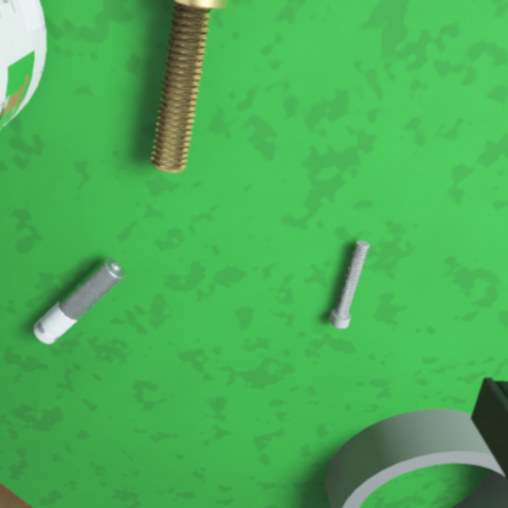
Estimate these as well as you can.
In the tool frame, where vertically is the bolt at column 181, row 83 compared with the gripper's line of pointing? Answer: Up by 3.2 cm
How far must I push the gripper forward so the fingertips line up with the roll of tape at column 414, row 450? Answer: 9.7 cm
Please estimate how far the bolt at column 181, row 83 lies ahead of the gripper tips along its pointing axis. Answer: 9.8 cm
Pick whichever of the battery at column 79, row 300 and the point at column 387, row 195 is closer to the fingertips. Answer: The battery at column 79, row 300
